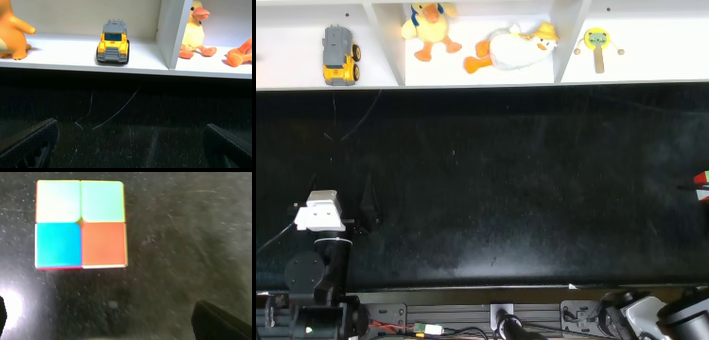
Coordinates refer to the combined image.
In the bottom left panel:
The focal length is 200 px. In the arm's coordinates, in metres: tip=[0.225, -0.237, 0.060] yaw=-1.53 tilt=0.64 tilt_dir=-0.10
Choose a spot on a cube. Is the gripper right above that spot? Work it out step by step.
Cube: at (80, 224)
Where the gripper would land: (92, 290)
Error right in the image ~ -0.011 m
Error up in the image ~ 0.040 m
Image right, in the arm's axes = (cos(yaw), sin(yaw)) = (cos(-1.53), sin(-1.53)) = (0.041, -0.999)
Image up, in the arm's axes = (-sin(yaw), cos(yaw)) = (0.999, 0.041)
Move = error right * image right + error up * image up = -0.011 * (0.041, -0.999) + 0.040 * (0.999, 0.041) = (0.040, 0.013) m
Goal = tip + move = (0.225, -0.237) + (0.040, 0.013) = (0.265, -0.224) m
Distance to move = sqrt(0.040**2 + 0.013**2) = 0.042 m
Lined up (within 0.02 m)? 0.042 >= 0.02, so no
